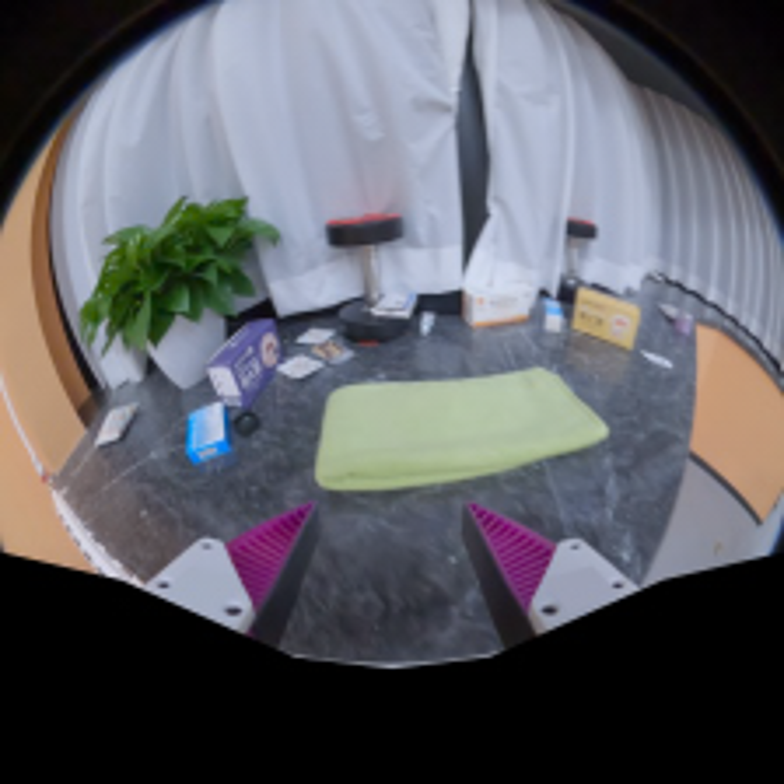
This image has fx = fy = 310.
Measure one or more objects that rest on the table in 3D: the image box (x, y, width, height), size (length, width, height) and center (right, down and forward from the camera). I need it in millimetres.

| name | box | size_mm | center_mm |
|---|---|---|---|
| green folded towel | [315, 368, 294, 122] | [380, 180, 39] | [99, 40, 413] |

